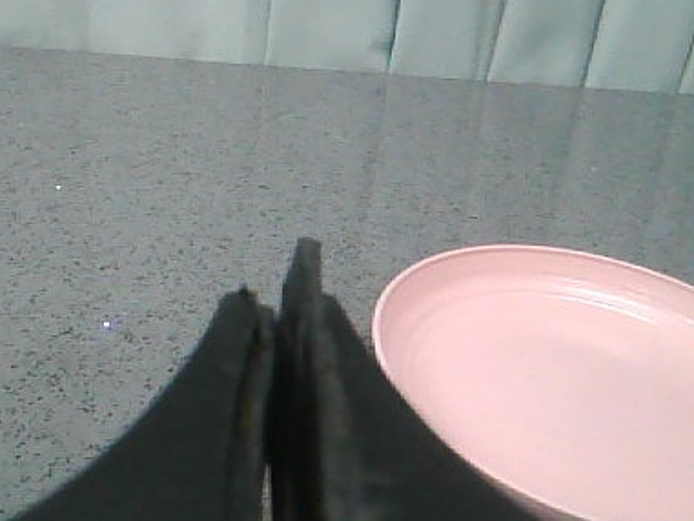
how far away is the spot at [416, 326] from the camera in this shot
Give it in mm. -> 436 mm
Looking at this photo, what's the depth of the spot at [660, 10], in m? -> 0.829 m
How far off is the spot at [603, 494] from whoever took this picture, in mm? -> 365 mm
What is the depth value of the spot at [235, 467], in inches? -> 3.2 in
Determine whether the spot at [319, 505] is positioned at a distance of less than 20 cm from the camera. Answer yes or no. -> yes
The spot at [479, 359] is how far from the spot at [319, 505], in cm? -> 35.6 cm
